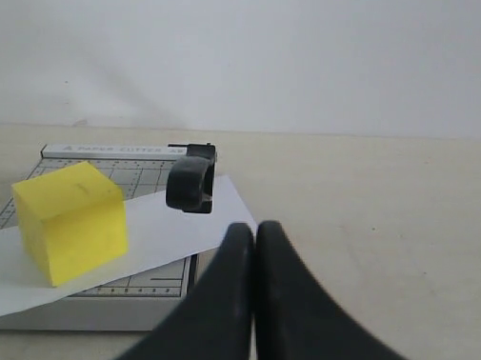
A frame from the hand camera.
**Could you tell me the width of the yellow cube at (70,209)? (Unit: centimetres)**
roughly 8.2 cm

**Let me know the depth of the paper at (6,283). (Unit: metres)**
roughly 0.347 m

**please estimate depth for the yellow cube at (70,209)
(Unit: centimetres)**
roughly 33.5 cm

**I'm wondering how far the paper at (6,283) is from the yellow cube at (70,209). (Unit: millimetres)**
roughly 77 mm

